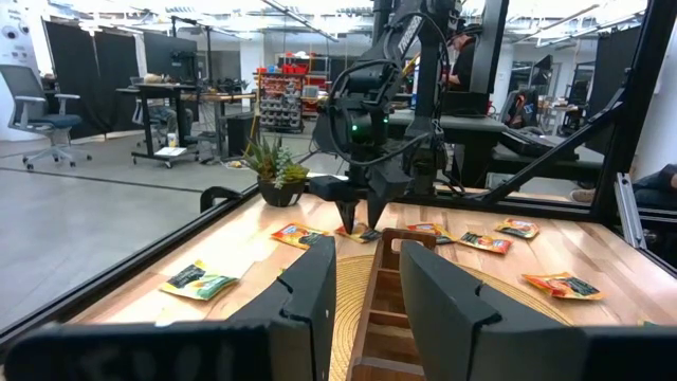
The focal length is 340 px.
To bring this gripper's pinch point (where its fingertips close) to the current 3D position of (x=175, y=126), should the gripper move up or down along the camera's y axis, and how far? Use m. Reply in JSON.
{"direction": "up", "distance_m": 0.824}

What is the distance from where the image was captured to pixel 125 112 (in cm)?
433.0

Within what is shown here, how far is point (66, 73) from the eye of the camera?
12.353 feet

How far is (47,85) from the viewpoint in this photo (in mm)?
3690

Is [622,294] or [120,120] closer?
[622,294]

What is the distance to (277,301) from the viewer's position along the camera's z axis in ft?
0.217

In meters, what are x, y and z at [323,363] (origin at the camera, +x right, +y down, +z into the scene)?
(-0.004, 0.037, 0.075)

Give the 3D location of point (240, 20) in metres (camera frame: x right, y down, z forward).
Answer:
(-1.275, -2.189, 4.307)

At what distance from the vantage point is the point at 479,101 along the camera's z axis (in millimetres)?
1428

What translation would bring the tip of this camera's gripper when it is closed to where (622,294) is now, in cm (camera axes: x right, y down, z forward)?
(39.2, 12.6, 37.6)

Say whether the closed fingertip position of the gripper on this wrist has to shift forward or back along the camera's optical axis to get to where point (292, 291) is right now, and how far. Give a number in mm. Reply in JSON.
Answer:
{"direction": "back", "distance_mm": 39}

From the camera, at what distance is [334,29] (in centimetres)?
421.1

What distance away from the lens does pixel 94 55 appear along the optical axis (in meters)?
3.968

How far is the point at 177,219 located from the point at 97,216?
1.798ft

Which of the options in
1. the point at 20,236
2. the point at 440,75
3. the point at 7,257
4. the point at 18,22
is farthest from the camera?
the point at 18,22

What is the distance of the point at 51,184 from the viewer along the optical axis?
275.2cm

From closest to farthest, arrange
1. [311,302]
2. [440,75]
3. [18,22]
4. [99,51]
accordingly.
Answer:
[311,302], [440,75], [18,22], [99,51]

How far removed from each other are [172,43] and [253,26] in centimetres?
99.1

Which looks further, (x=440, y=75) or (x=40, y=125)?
(x=40, y=125)

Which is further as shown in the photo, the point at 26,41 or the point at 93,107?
the point at 93,107

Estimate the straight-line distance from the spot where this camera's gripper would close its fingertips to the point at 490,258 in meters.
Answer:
0.519

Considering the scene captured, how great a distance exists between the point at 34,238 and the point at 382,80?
7.988 feet

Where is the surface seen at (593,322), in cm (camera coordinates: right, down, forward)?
(31.5, 16.0, 42.2)

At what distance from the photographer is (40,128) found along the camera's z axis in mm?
3484

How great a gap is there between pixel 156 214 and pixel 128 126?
2.767 metres

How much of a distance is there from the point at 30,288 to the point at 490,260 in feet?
6.578

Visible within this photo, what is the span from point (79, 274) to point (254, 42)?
3591 mm
